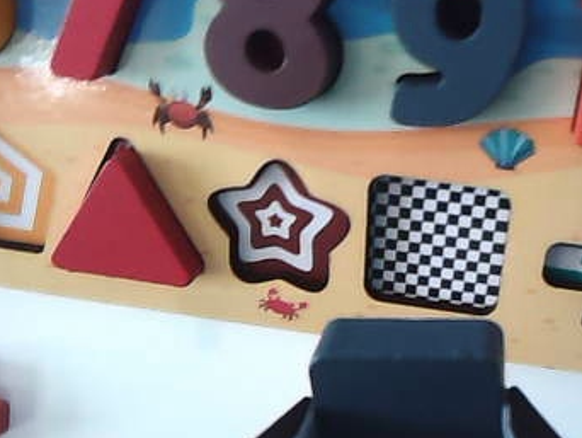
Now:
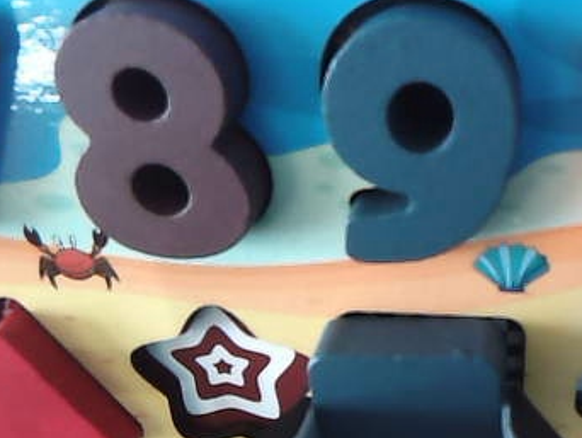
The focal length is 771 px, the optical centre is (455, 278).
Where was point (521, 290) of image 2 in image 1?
[512, 168]
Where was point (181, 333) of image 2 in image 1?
[250, 183]
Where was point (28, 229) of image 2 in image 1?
[153, 82]
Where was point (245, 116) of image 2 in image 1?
[332, 8]
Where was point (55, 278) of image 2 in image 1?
[164, 125]
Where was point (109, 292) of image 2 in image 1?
[203, 141]
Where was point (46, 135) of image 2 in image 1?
[184, 9]
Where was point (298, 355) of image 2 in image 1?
[336, 214]
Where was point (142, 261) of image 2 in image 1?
[234, 116]
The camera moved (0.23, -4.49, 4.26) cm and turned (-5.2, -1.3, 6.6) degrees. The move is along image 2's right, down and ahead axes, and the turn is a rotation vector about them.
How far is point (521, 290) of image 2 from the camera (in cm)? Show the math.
Match in image 1: (512, 168)
Lens distortion: small
Without the rotation = (512, 168) rotated by (5.2, 1.3, -6.6) degrees = (513, 88)
Disparity in y = 88 - 290 = -202 px
Pixels from centre = 88 - 278 = -190 px
Depth = (focal length * move down - pixels from centre * move ahead) / disparity = (771 * (-4.49) - (-190) * 4.26) / (-202) = (-3461.79 - (-809.4)) / (-202) = -2652.39 / (-202) = 13.1 cm
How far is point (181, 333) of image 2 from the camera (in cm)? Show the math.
Match in image 1: (250, 183)
Lens distortion: small
Without the rotation = (250, 183) rotated by (5.2, 1.3, -6.6) degrees = (252, 135)
Disparity in y = 135 - 333 = -198 px
Pixels from centre = 135 - 278 = -143 px
Depth = (focal length * move down - pixels from centre * move ahead) / disparity = (771 * (-4.49) - (-143) * 4.26) / (-198) = (-3461.79 - (-609.18)) / (-198) = -2852.61 / (-198) = 14.4 cm
